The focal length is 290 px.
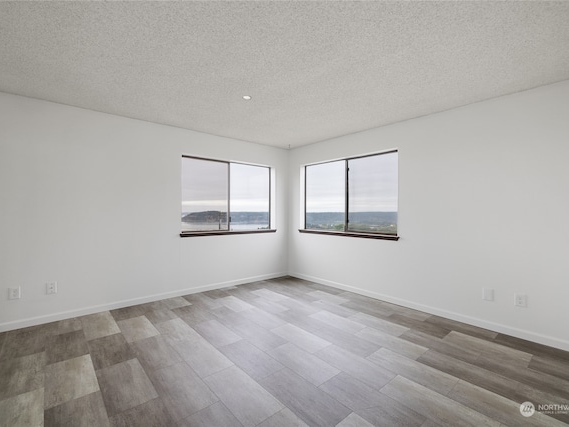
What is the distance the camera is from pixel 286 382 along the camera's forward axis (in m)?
2.15

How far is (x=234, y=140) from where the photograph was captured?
191 inches

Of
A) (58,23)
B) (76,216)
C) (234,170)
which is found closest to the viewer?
(58,23)

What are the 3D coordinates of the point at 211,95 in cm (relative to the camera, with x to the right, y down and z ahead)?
(-78, -125, 302)

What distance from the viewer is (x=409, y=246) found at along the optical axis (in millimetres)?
3864

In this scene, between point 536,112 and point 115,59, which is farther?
point 536,112

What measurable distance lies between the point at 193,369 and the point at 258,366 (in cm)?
52

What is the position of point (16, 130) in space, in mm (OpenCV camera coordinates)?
(-2868, -888, 2974)

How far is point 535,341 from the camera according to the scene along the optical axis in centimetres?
291

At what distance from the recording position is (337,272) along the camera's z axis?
4747 mm

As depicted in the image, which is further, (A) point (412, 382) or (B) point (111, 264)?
(B) point (111, 264)

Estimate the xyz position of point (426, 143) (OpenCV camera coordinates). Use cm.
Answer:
(179, -88, 370)

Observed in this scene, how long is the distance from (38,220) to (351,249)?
13.3ft

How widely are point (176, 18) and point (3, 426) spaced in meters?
2.67

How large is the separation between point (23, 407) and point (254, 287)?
10.4ft

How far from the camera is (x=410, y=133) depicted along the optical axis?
385 centimetres

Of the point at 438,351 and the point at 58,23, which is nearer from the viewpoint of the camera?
the point at 58,23

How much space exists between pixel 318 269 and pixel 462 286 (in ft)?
7.28

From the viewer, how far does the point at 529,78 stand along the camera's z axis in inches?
107

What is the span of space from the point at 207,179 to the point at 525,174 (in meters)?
4.06

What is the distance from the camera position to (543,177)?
2894mm

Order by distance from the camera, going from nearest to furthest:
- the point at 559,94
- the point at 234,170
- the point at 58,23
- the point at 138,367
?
the point at 58,23, the point at 138,367, the point at 559,94, the point at 234,170

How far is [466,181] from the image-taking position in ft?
11.1
